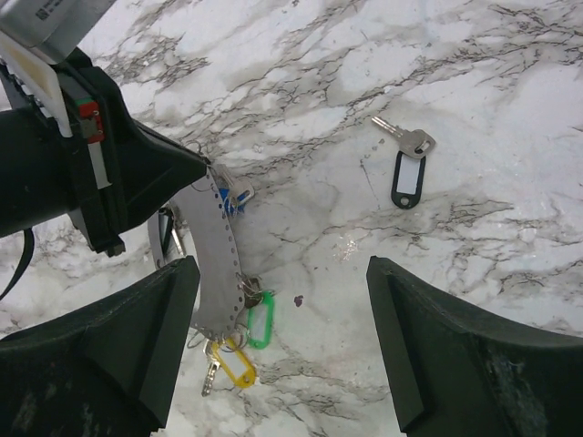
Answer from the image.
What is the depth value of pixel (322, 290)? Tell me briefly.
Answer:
285 mm, roughly.
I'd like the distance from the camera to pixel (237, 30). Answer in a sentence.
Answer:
That's 360 mm.
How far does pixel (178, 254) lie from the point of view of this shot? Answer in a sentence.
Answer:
The camera is 346 mm from pixel (178, 254).
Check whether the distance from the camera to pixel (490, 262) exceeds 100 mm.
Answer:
Yep
